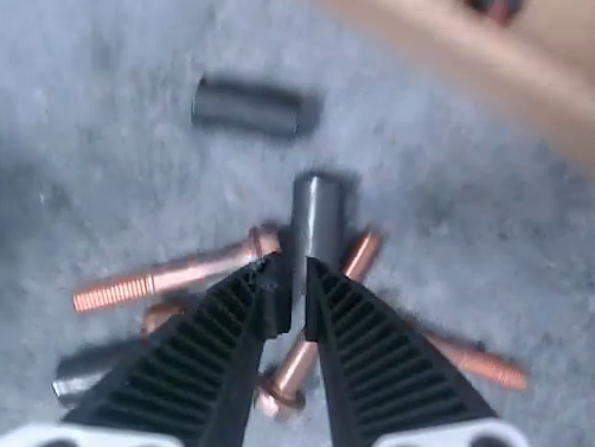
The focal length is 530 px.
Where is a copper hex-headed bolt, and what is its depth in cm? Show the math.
Location: (197, 269)
Edges: (76, 309), (278, 239)
Span in the image = √((278 − 76)² + (309 − 239)²) = 214 px
Actual span ≈ 7.3 cm
Depth = focal length × actual span ÷ span in the image = 530 × 7.3 ÷ 214 = 18.1 cm
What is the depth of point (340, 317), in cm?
11.2
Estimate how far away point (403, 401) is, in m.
0.085
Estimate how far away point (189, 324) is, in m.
0.100
